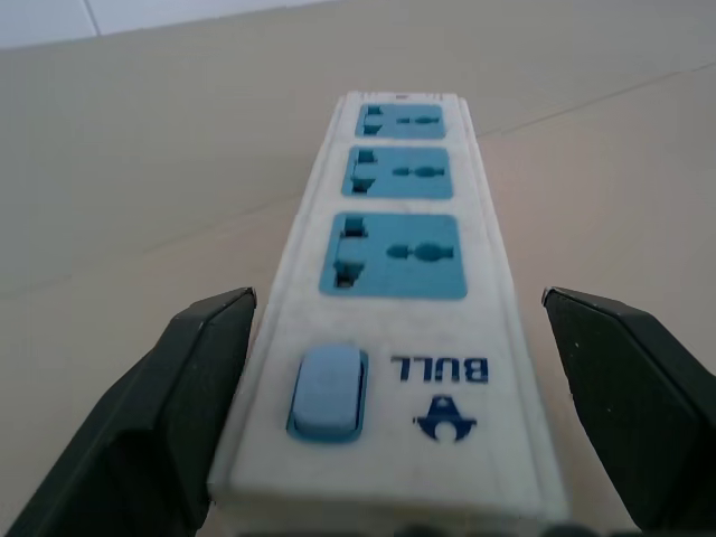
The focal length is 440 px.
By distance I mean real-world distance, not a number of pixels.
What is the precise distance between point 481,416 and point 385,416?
1.5 centimetres

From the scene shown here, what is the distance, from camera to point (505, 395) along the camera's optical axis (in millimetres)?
73

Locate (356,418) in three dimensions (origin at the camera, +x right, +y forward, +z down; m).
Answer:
(0.000, 0.073, 0.025)

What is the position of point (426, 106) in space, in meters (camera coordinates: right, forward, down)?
(0.025, 0.162, -0.060)

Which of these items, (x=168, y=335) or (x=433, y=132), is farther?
(x=433, y=132)

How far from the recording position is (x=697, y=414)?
0.193ft

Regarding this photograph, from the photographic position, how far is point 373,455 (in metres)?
0.066

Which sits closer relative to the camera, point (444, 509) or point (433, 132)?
point (444, 509)

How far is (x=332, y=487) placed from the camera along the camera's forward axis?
0.062 metres

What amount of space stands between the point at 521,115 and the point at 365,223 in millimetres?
170

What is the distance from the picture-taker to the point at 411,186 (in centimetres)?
12.2

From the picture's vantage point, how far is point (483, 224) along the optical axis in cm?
11.1

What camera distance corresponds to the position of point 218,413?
7.8 cm

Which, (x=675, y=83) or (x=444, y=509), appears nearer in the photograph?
(x=444, y=509)

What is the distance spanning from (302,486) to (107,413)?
0.096ft

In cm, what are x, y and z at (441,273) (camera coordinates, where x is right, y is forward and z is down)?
(1.8, 9.7, 0.1)

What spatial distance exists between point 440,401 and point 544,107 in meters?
0.227

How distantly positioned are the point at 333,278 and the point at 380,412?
3.5 centimetres

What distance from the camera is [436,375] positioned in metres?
0.076

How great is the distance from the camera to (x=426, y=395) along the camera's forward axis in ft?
0.243

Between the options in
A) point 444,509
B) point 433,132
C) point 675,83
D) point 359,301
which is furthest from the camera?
point 675,83

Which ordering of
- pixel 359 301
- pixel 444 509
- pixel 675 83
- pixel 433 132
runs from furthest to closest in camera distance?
pixel 675 83 > pixel 433 132 > pixel 359 301 > pixel 444 509
